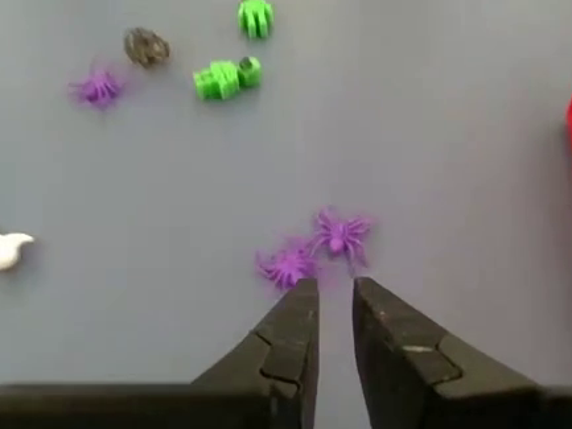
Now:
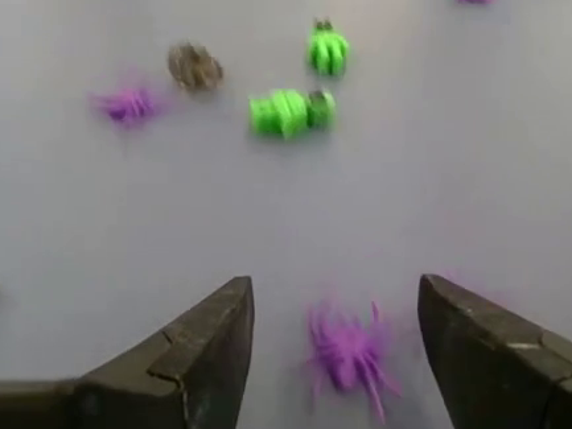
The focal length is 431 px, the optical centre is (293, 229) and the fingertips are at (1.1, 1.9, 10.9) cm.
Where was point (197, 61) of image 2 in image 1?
[147, 44]
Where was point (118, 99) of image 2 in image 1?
[89, 84]
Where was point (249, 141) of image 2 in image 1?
[197, 108]
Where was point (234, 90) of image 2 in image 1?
[181, 62]
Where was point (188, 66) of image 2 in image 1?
[140, 49]
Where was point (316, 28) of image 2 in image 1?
out of view
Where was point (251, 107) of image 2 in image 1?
[194, 79]
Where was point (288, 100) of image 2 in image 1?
[223, 70]
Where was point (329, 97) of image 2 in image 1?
[255, 61]
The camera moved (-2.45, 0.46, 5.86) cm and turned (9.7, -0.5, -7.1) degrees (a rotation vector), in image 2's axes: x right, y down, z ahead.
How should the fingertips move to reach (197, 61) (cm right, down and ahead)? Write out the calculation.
Match in image 1: (147, 44)
Lens distortion: small
With the camera's turn undone = (147, 44) rotated by (-9.7, 0.5, 7.1) degrees = (178, 110)
Parallax in y = 110 − 61 = 49 px
Pixels from centre = 110 − 229 = -119 px
Depth = (focal length × move down − pixels from centre × move ahead) / parallax = (431 × 0.46 − (-119) × 5.86) / 49 = (198.26 − (-697.34)) / 49 = 895.6 / 49 = 18.3 cm
Right of the camera = (x − centre x) × depth / focal length = (197 − 293) × 18.3 / 431 = -4.1 cm
Down from the camera = (y − centre y) × depth / focal length = (61 − 229) × 18.3 / 431 = -7.1 cm
From the fingertips = (right, down, depth) − fingertips = (-4.1, -7.1, 18.3) − (1.1, 1.9, 10.9) = (-5.2, -9.0, 7.4) cm
Between the fingers? no
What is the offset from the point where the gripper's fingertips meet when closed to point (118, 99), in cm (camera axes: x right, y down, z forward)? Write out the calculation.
Match in image 1: (89, 84)
Lens distortion: small
With the camera's turn undone = (89, 84) rotated by (-9.7, 0.5, 7.1) degrees = (117, 139)
Parallax in y = 139 − 99 = 40 px
Pixels from centre = 139 − 229 = -90 px
Depth = (focal length × move down − pixels from centre × move ahead) / parallax = (431 × 0.46 − (-90) × 5.86) / 40 = (198.26 − (-527.4)) / 40 = 725.66 / 40 = 18.1 cm
Right of the camera = (x − centre x) × depth / focal length = (118 − 293) × 18.1 / 431 = -7.3 cm
Down from the camera = (y − centre y) × depth / focal length = (99 − 229) × 18.1 / 431 = -5.5 cm
From the fingertips = (right, down, depth) − fingertips = (-7.3, -5.5, 18.1) − (1.1, 1.9, 10.9) = (-8.4, -7.4, 7.2) cm
Between the fingers? no
